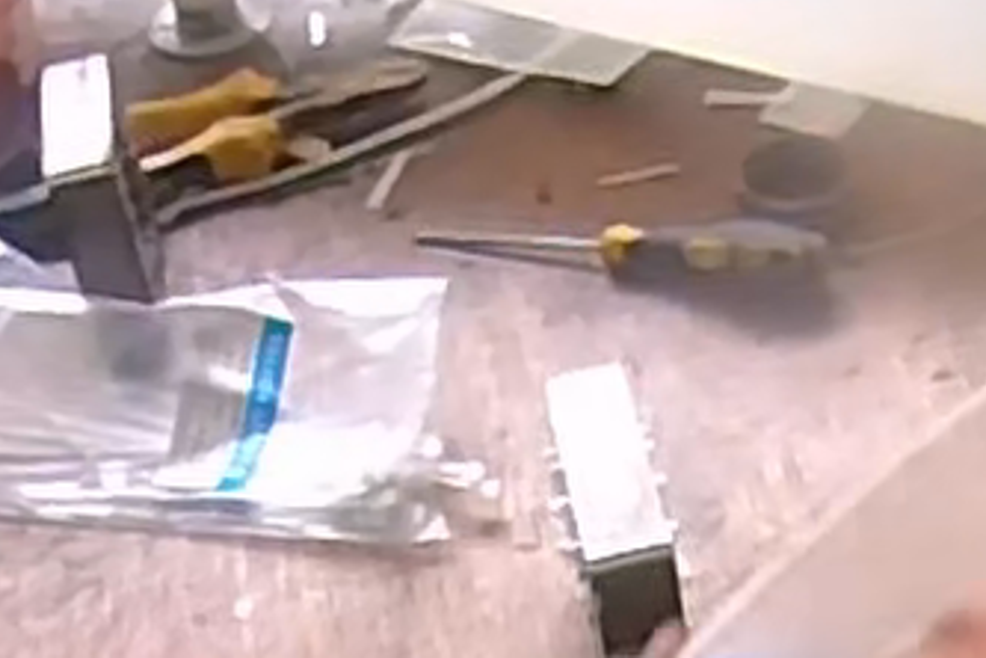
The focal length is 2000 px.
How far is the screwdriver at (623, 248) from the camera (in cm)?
65.0
